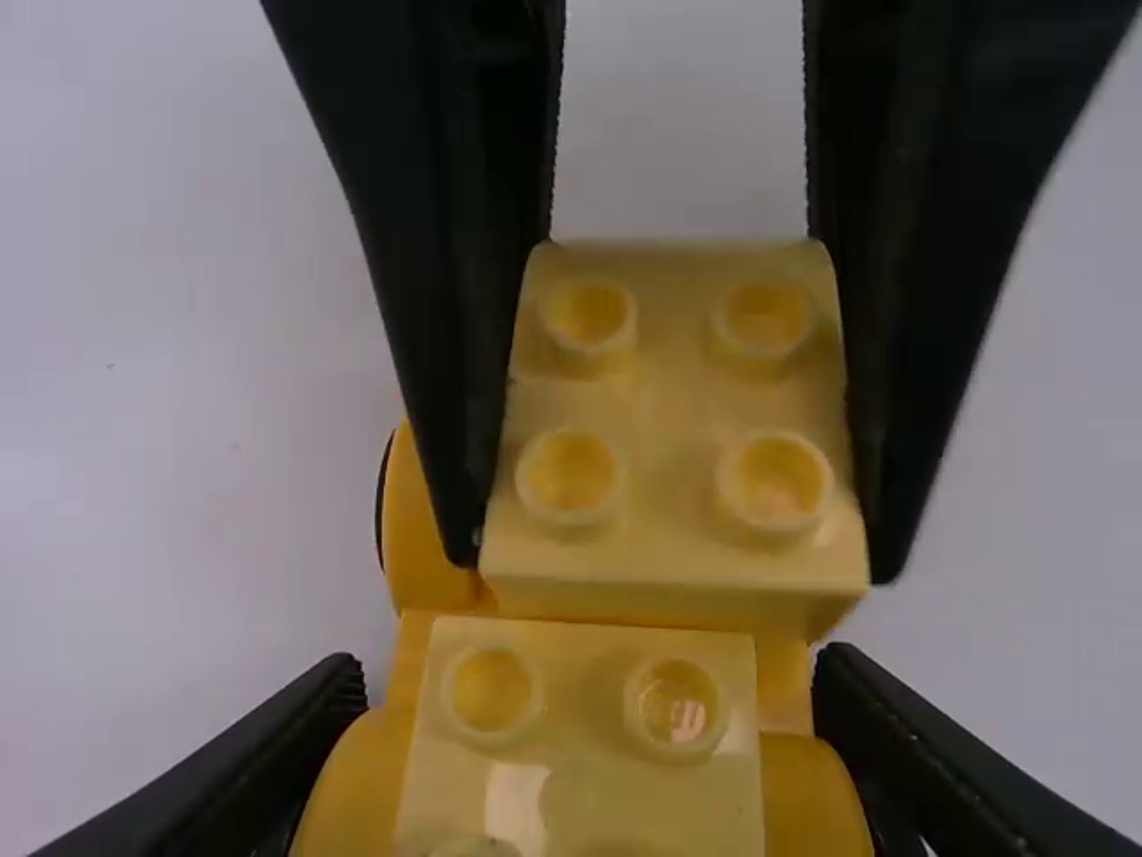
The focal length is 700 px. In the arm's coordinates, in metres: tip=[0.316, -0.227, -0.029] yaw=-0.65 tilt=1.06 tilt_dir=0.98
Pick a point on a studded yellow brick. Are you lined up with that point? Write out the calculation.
Studded yellow brick: at (673, 429)
Spot straight below the gripper: (589, 688)
Offset right in the image ≈ 0.012 m
Offset up in the image ≈ 0.012 m
Image right, in the arm's axes = (cos(yaw), sin(yaw)) = (cos(-0.65), sin(-0.65)) = (0.796, -0.605)
Image up, in the arm's axes = (-sin(yaw), cos(yaw)) = (0.605, 0.796)
Move = offset right * image right + offset up * image up = 0.012 * (0.796, -0.605) + 0.012 * (0.605, 0.796) = (0.017, 0.002) m
New position = tip + move = (0.316, -0.227) + (0.017, 0.002) = (0.333, -0.225) m
Length of the move = sqrt(0.017^2 + 0.002^2) = 0.017 m
Lined up (within 0.02 m)? 0.017 < 0.02, so yes
